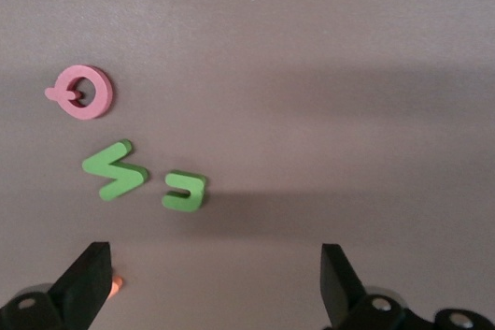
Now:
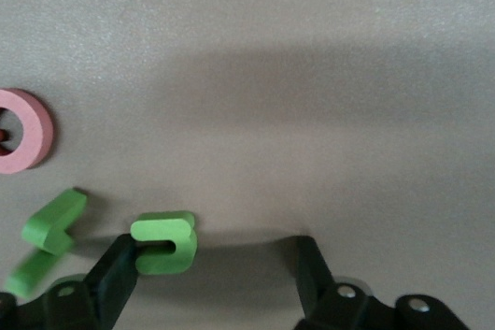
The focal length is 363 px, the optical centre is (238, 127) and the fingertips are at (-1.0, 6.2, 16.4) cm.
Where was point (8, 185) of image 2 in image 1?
[82, 127]
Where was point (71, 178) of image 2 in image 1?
[121, 126]
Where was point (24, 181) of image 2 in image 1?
[92, 126]
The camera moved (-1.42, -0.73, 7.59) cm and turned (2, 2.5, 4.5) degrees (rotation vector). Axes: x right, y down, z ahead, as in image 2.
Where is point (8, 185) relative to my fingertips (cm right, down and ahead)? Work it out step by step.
Same point in image 1: (82, 127)
Lens distortion: small
Without the rotation = (82, 127) rotated by (-2, -2.5, -4.5) degrees = (64, 153)
Parallax in x = 64 − 8 = 56 px
Pixels from centre = 64 − 238 = -174 px
Depth = (focal length × move right − pixels from centre × move ahead) ÷ parallax = (363 × (-1.42) − (-174) × 7.59) ÷ 56 = (-515.46 − (-1320.66)) ÷ 56 = 805.2 ÷ 56 = 14.4 cm
Right of the camera = (x − centre x) × depth ÷ focal length = (8 − 238) × 14.4 ÷ 363 = -9.1 cm
Down from the camera = (y − centre y) × depth ÷ focal length = (185 − 127) × 14.4 ÷ 363 = 2.3 cm
Offset = (right, down, depth) − fingertips = (-9.1, 2.3, 14.4) − (-1.0, 6.2, 16.4) = (-8.1, -3.9, -2.0) cm
Between the fingers? no
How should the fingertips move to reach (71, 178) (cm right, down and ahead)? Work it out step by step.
Same point in image 1: (121, 126)
Lens distortion: small
Without the rotation = (121, 126) rotated by (-2, -2.5, -4.5) degrees = (104, 149)
Parallax in x = 104 − 71 = 33 px
Pixels from centre = 104 − 238 = -134 px
Depth = (focal length × move right − pixels from centre × move ahead) ÷ parallax = (363 × (-1.42) − (-134) × 7.59) ÷ 33 = (-515.46 − (-1017.06)) ÷ 33 = 501.6 ÷ 33 = 15.2 cm
Right of the camera = (x − centre x) × depth ÷ focal length = (71 − 238) × 15.2 ÷ 363 = -7.0 cm
Down from the camera = (y − centre y) × depth ÷ focal length = (178 − 127) × 15.2 ÷ 363 = 2.1 cm
Offset = (right, down, depth) − fingertips = (-7.0, 2.1, 15.2) − (-1.0, 6.2, 16.4) = (-6.0, -4.1, -1.2) cm
Between the fingers? no
